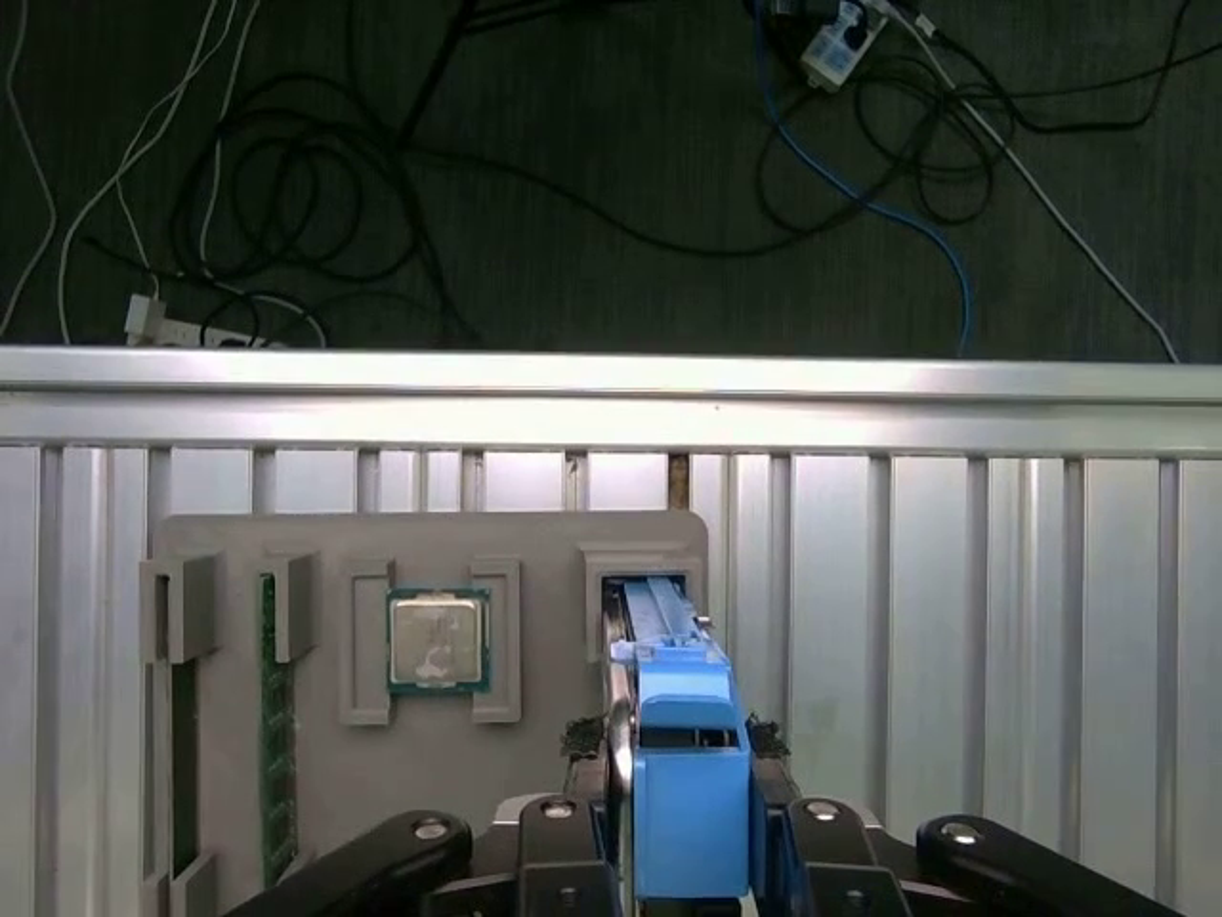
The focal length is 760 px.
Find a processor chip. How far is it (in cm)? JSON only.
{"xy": [440, 625], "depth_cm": 27.1}
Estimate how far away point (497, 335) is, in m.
1.123
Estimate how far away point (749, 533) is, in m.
0.296
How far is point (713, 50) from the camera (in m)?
1.133
